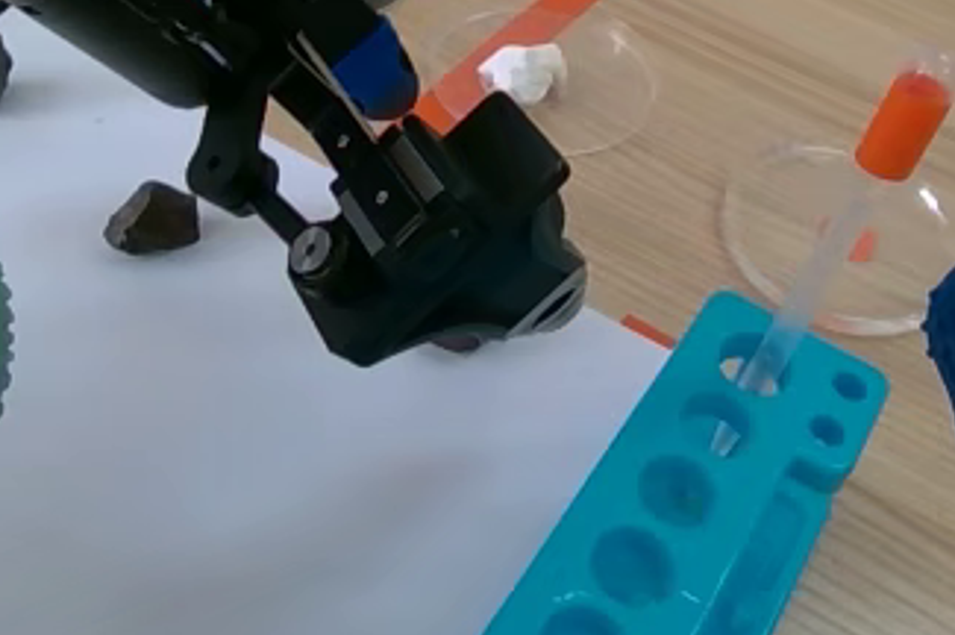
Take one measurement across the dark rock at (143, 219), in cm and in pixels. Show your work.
True size ~ 2.7 cm
Endpoints: (110, 219), (198, 219)
Size in the image = 198 - 110 = 88 px
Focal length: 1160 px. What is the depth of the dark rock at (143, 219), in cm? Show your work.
Depth = focal length * true size / size in the image = 1160 * 2.7 / 88 = 35.6 cm
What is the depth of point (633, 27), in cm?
50.7
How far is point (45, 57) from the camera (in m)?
0.43
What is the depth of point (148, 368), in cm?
34.2
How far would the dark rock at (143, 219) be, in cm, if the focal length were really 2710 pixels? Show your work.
Depth = focal length * true size / size in the image = 2710 * 2.7 / 88 = 83.1 cm
